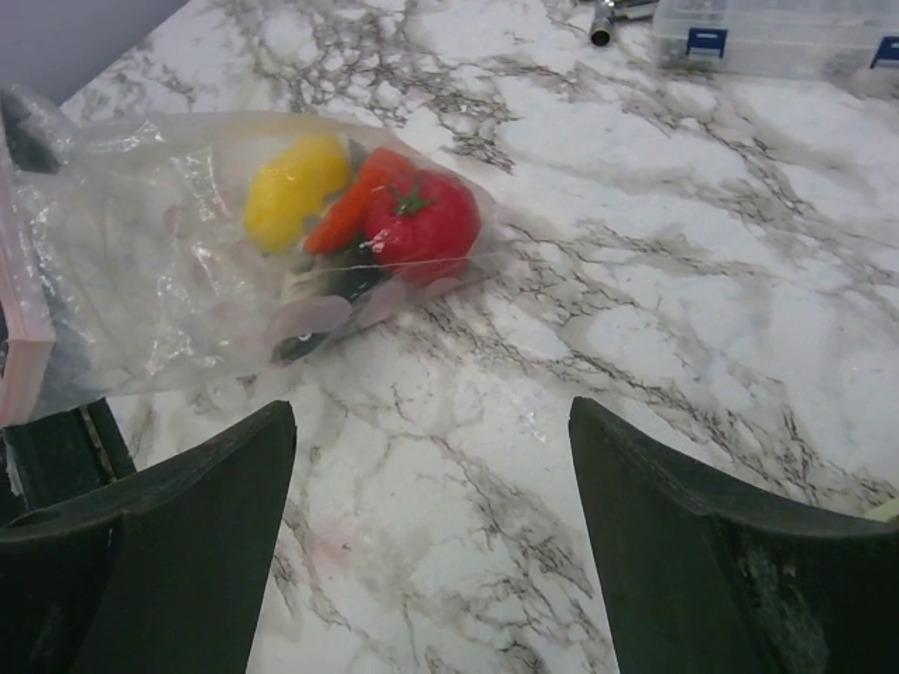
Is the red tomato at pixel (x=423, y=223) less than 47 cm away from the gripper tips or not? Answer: yes
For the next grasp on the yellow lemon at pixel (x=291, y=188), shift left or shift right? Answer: left
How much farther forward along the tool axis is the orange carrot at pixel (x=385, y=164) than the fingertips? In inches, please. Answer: 9 in
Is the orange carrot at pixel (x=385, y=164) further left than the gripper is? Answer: yes
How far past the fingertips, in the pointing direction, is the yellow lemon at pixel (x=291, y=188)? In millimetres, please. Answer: 202 mm
